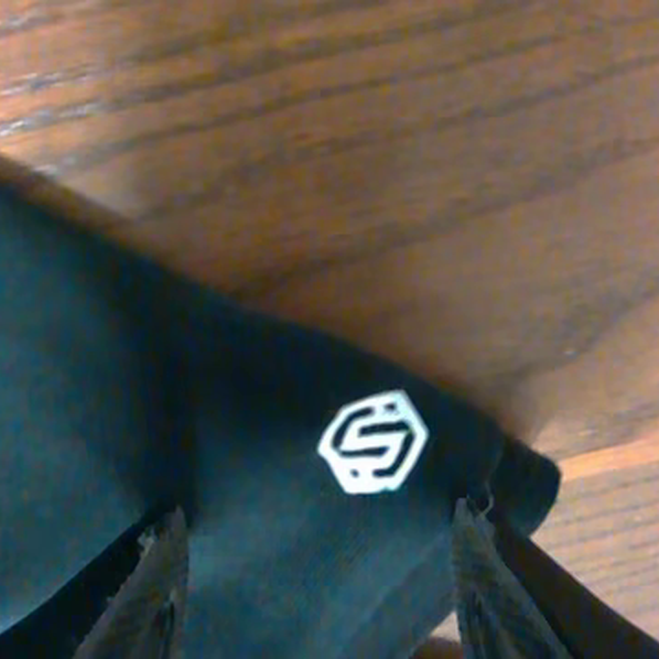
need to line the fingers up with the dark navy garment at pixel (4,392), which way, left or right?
left
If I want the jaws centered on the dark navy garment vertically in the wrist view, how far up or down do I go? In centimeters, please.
2.2 centimeters up
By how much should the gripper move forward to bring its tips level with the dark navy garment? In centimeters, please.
0.9 centimeters
